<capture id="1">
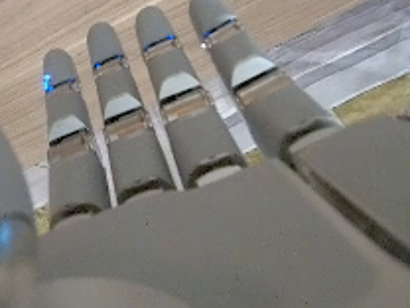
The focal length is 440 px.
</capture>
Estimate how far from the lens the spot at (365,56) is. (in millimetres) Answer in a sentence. Looking through the camera, the spot at (365,56) is about 505 mm away.
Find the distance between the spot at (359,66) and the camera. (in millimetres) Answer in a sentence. The spot at (359,66) has a depth from the camera of 501 mm.
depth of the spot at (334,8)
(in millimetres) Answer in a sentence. The camera is separated from the spot at (334,8) by 494 mm.
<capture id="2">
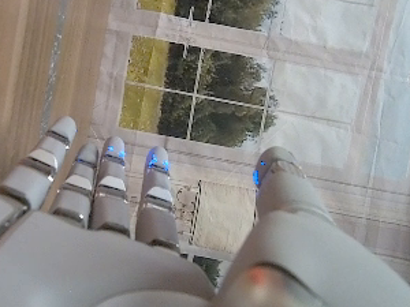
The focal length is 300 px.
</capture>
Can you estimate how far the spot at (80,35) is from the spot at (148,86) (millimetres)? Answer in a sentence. The distance separating the spot at (148,86) and the spot at (80,35) is roughly 199 mm.
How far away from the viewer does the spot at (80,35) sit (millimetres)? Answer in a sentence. From the lens, the spot at (80,35) is about 339 mm away.
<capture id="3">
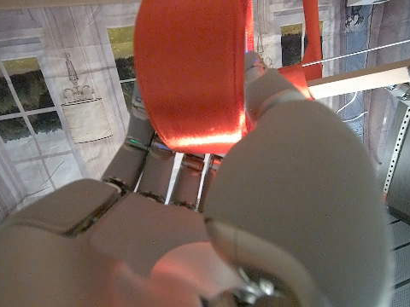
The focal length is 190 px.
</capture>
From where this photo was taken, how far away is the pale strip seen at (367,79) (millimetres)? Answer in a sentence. The pale strip seen at (367,79) sits 282 mm from the camera.
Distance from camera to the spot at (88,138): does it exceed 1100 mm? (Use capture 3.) no
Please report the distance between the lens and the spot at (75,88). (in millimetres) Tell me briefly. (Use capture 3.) The scene depth at the spot at (75,88) is 536 mm.
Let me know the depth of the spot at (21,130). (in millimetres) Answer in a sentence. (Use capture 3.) The estimated depth of the spot at (21,130) from the camera is 535 mm.
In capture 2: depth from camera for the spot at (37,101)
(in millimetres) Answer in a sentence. From where the picture was taken, the spot at (37,101) is about 232 mm away.
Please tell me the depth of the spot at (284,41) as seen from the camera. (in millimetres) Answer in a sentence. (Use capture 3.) The spot at (284,41) has a depth from the camera of 661 mm.
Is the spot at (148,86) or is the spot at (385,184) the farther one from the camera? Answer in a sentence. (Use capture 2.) Comparing the spot at (148,86) with the spot at (385,184), the object at greater depth is the spot at (385,184).
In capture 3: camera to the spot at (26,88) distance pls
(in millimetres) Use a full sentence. The camera's distance to the spot at (26,88) comes out to 508 mm.
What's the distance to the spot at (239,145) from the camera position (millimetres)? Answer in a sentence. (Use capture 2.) The z-distance from the camera to the spot at (239,145) is 572 mm.
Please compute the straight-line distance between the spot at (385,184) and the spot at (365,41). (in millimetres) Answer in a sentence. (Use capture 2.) Taking depth into account, the spot at (385,184) and the spot at (365,41) are 242 mm apart.
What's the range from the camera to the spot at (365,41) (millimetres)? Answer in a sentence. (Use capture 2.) Seen from the camera, the spot at (365,41) lies at a depth of 611 mm.
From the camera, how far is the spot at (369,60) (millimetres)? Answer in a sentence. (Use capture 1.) From where the picture was taken, the spot at (369,60) is about 503 mm away.
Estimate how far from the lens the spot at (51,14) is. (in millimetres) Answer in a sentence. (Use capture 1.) The estimated depth of the spot at (51,14) from the camera is 282 mm.
